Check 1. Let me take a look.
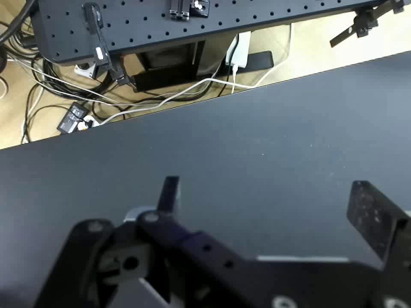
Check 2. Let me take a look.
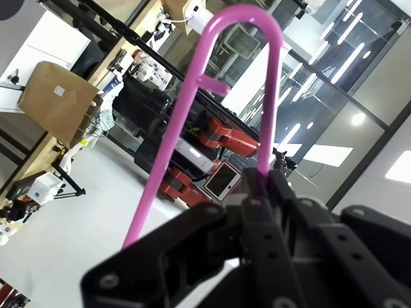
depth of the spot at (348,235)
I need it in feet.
0.3 ft
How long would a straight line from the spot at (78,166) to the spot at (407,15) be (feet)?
11.0 ft
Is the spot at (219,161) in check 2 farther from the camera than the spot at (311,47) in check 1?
yes
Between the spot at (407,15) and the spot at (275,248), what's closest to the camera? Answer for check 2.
the spot at (275,248)
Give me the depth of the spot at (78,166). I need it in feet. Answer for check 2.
7.1 ft
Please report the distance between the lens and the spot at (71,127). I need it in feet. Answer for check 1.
4.3 ft
